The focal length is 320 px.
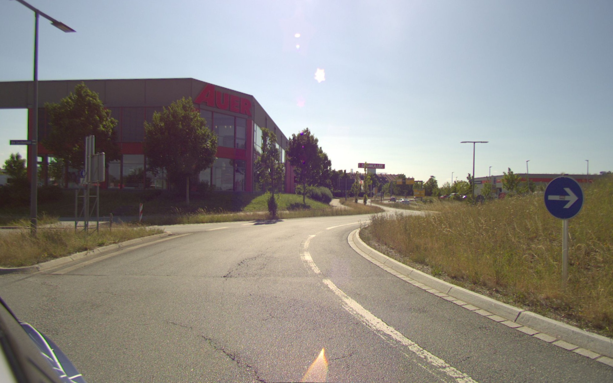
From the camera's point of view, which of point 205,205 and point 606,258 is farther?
point 205,205

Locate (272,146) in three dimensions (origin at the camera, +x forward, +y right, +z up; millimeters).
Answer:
(21914, -1981, 2963)

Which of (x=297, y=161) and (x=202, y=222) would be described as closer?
(x=202, y=222)

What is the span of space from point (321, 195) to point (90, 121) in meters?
29.1

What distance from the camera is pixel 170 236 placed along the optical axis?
39.4ft

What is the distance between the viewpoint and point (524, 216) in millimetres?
8568

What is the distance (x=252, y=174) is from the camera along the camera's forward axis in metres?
36.5

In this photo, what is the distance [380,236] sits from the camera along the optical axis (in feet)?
30.6

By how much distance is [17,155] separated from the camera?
166 ft

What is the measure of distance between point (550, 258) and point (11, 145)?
14.3 m

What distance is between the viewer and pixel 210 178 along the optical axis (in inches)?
1269

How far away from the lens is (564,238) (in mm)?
6642

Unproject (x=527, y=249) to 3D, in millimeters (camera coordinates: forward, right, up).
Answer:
(6620, 4703, -1184)

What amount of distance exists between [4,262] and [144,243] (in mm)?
3908

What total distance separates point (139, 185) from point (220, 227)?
73.6 ft

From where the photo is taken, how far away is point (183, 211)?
23983 mm

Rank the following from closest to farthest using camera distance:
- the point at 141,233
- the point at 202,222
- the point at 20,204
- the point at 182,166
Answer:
1. the point at 141,233
2. the point at 202,222
3. the point at 182,166
4. the point at 20,204

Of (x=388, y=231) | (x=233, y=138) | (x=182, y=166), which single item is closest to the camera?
(x=388, y=231)

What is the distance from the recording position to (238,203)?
27.9 meters

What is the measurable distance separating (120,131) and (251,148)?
13.1m

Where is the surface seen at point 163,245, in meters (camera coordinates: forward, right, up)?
(9.82, -4.25, -1.65)

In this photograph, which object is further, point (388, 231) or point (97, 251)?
point (388, 231)

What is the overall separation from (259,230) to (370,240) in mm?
5916
